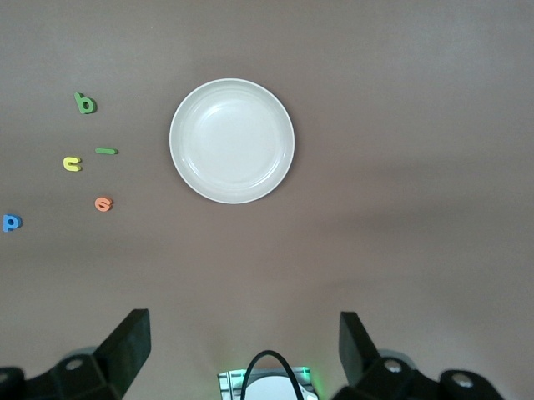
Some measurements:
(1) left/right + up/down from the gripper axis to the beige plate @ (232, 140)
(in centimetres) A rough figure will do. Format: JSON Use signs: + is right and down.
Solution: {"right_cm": -5, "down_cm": -12}
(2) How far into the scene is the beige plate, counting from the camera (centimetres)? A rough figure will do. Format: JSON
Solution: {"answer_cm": 53}
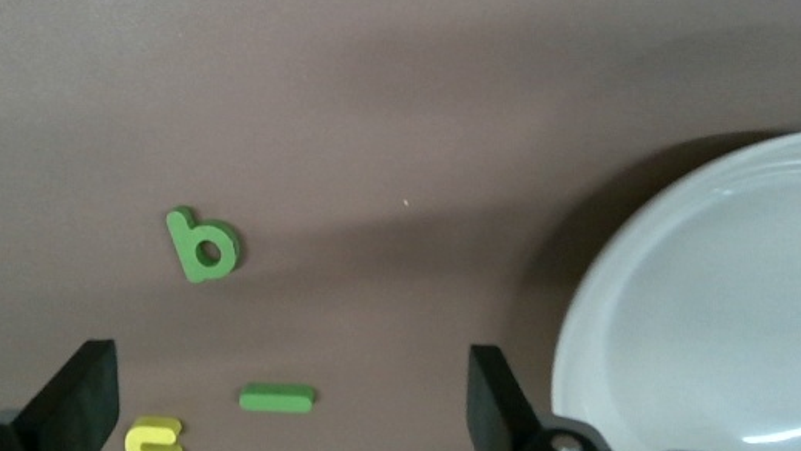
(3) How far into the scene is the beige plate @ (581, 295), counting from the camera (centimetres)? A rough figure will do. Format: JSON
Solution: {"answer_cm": 22}
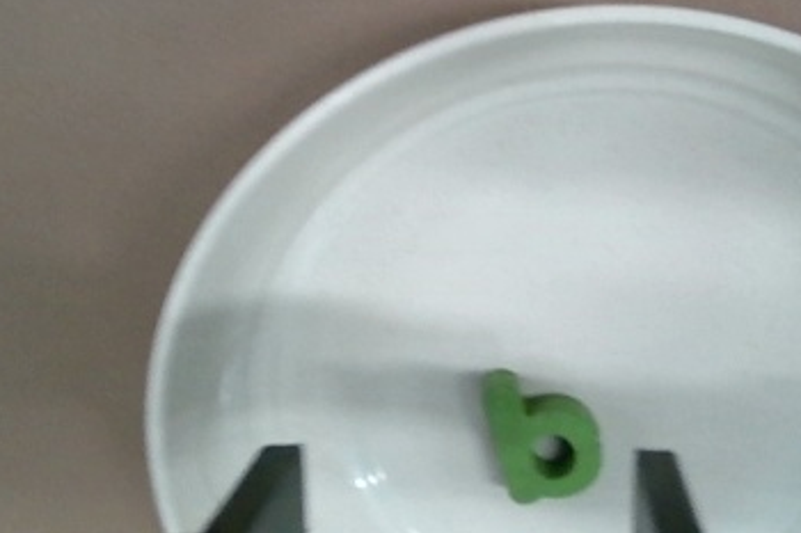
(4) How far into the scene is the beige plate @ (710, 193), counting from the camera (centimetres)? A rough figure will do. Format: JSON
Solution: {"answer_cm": 20}
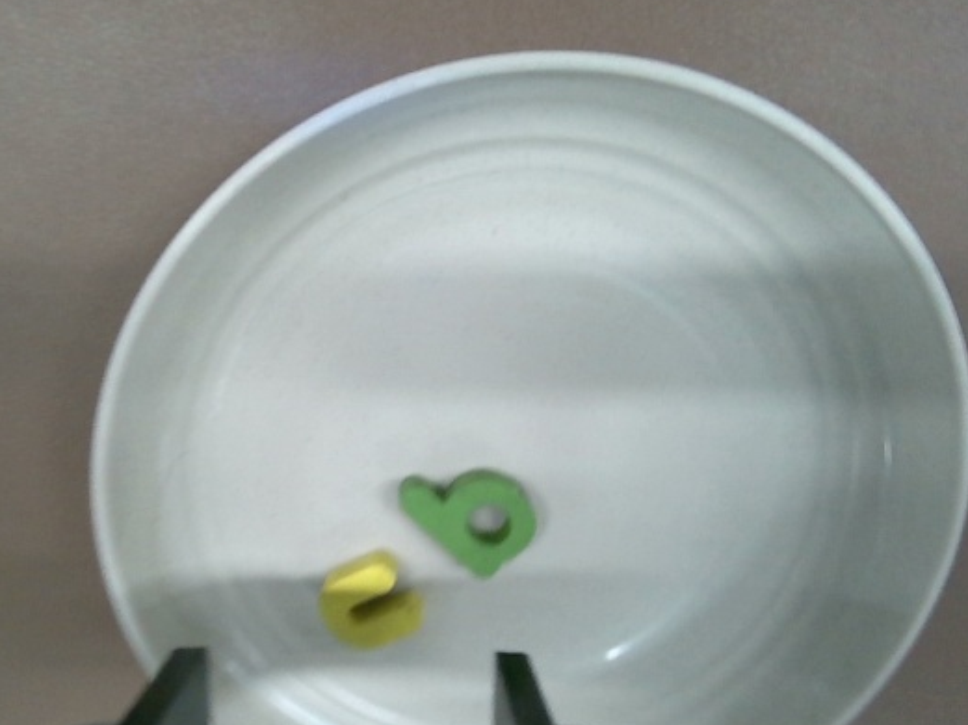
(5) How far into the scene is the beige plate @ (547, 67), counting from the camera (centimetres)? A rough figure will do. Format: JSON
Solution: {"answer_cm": 13}
